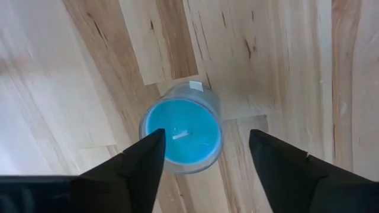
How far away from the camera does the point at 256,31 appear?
13.3cm

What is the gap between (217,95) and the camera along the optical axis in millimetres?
153

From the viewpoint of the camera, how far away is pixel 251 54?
13.9 cm

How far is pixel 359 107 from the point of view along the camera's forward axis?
140 millimetres

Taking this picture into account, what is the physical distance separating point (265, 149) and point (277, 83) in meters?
0.074

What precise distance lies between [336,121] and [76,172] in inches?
9.79

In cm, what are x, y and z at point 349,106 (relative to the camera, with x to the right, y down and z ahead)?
(11.7, -0.2, 14.1)

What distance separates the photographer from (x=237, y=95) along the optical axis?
0.494 feet

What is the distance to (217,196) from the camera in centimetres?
18.7

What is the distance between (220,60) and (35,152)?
21.4 cm

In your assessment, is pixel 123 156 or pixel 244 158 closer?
pixel 123 156

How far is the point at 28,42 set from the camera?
161 millimetres

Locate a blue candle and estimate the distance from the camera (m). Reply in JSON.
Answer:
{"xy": [184, 135], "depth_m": 0.119}

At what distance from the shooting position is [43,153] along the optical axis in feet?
0.665

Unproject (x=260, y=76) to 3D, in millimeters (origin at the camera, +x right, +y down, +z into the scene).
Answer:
(52, -24, 143)

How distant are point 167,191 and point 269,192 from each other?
0.133 meters

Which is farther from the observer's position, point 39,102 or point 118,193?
point 39,102

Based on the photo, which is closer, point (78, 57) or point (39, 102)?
point (78, 57)
